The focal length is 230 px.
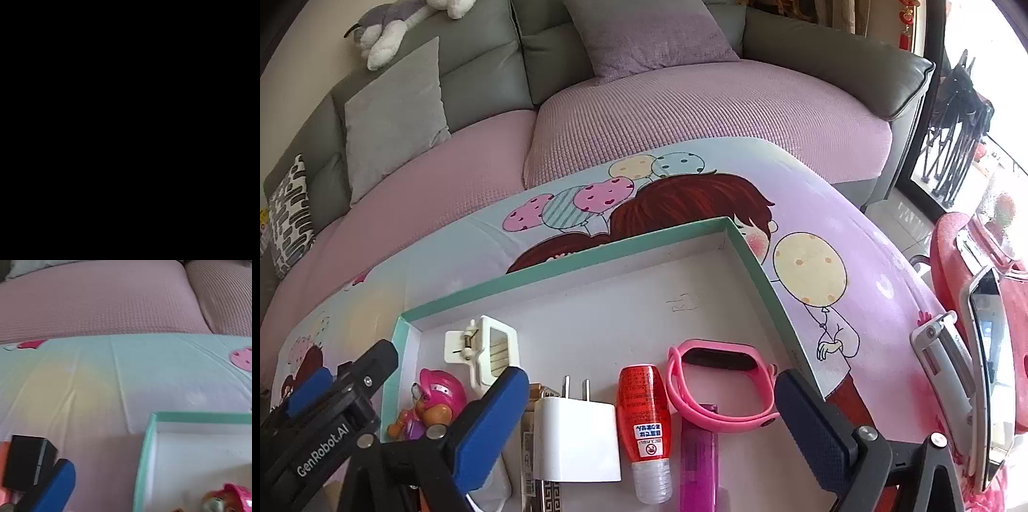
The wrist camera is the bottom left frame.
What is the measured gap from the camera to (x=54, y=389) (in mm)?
259

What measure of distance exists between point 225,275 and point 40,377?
521 millimetres

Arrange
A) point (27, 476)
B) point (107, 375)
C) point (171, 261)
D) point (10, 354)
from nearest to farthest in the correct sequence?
point (27, 476) < point (107, 375) < point (10, 354) < point (171, 261)

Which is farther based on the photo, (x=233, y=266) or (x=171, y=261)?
(x=171, y=261)

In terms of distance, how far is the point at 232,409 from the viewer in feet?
0.684

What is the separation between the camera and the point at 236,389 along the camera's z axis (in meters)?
0.226

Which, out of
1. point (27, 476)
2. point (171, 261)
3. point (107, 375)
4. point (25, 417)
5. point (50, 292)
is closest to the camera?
point (27, 476)

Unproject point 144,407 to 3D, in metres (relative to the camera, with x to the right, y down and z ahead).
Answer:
(0.019, 0.022, 0.225)

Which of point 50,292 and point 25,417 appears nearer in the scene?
point 25,417

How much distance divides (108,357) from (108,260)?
49.5cm

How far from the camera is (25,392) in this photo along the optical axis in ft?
0.859

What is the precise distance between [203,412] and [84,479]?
0.381ft

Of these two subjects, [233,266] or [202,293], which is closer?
[202,293]

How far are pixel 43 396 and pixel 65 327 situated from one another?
0.177 meters

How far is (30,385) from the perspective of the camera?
269mm

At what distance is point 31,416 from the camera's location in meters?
0.236

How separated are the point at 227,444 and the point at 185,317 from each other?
0.878ft

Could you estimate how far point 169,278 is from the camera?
1.670 feet

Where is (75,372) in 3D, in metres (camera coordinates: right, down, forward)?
(-0.062, -0.016, 0.275)

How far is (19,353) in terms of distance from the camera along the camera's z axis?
32.6 centimetres

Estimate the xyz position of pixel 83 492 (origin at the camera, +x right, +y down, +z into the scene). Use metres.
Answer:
(-0.039, 0.088, 0.175)

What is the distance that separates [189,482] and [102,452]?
8.1cm

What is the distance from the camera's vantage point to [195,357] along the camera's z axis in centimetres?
27.3
